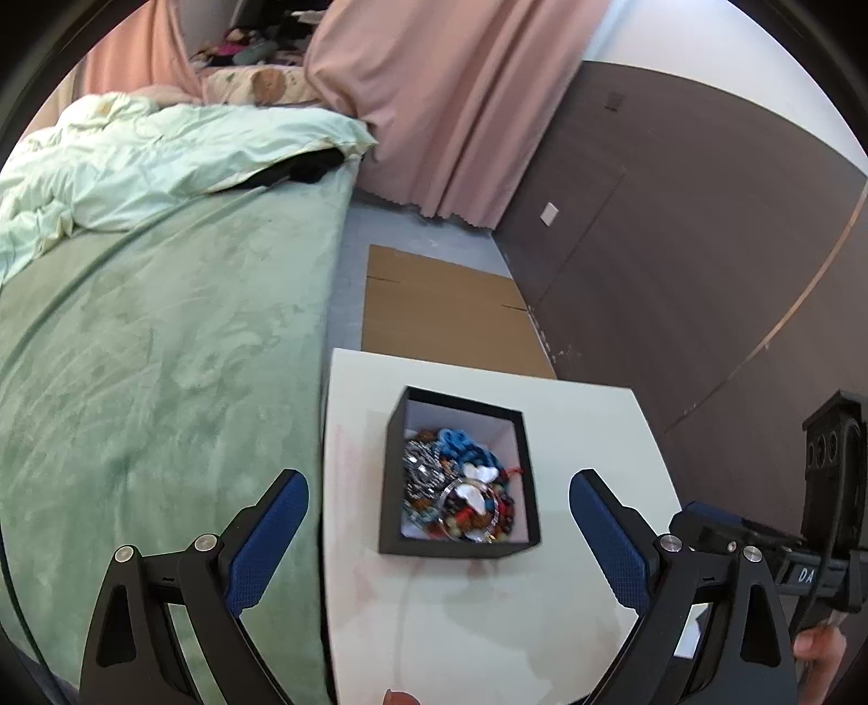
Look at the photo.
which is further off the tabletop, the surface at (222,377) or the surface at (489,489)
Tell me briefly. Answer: The surface at (489,489) is higher.
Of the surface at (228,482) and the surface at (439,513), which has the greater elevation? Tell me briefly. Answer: The surface at (439,513) is higher.
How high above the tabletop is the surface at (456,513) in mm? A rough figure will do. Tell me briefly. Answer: Its height is 23 mm.
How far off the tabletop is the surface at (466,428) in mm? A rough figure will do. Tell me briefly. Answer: It's 25 mm up.
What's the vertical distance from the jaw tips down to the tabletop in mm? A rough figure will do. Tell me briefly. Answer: The tips are 133 mm up.
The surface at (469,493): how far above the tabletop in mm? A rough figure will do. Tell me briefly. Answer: Its height is 29 mm.
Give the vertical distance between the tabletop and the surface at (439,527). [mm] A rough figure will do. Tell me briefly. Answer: Its height is 16 mm.
